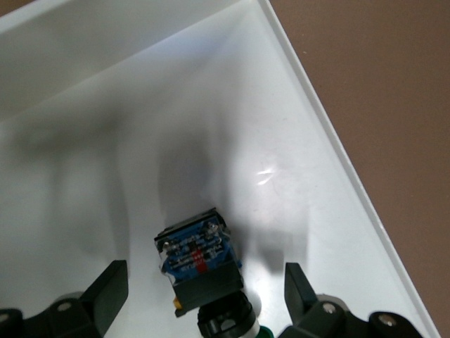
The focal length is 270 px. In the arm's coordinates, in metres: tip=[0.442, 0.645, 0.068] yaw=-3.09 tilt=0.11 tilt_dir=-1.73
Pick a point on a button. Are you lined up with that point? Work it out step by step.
Button: at (200, 264)
Where the gripper would land: (208, 269)
Error right in the image ≈ -0.002 m
Error up in the image ≈ 0.014 m
Image right, in the arm's axes = (cos(yaw), sin(yaw)) = (cos(-3.09), sin(-3.09)) = (-0.999, -0.052)
Image up, in the arm's axes = (-sin(yaw), cos(yaw)) = (0.052, -0.999)
Move = error right × image right + error up × image up = -0.002 × (-0.999, -0.052) + 0.014 × (0.052, -0.999) = (0.003, -0.014) m
New position = tip + move = (0.442, 0.645) + (0.003, -0.014) = (0.445, 0.631) m
Length of the move = √(0.003² + (-0.014)²) = 0.014 m
Lined up (within 0.02 m)? 0.014 < 0.02, so yes
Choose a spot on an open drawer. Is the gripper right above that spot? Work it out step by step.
Open drawer: at (105, 162)
Where the gripper would land: (208, 269)
Error right in the image ≈ -0.058 m
Error up in the image ≈ 0.065 m
Image right, in the arm's axes = (cos(yaw), sin(yaw)) = (cos(-3.09), sin(-3.09)) = (-0.999, -0.052)
Image up, in the arm's axes = (-sin(yaw), cos(yaw)) = (0.052, -0.999)
Move = error right × image right + error up × image up = -0.058 × (-0.999, -0.052) + 0.065 × (0.052, -0.999) = (0.061, -0.062) m
New position = tip + move = (0.442, 0.645) + (0.061, -0.062) = (0.503, 0.583) m
Length of the move = √(0.061² + (-0.062)²) = 0.087 m
Lined up (within 0.02 m)? 0.087 ≥ 0.02, so no
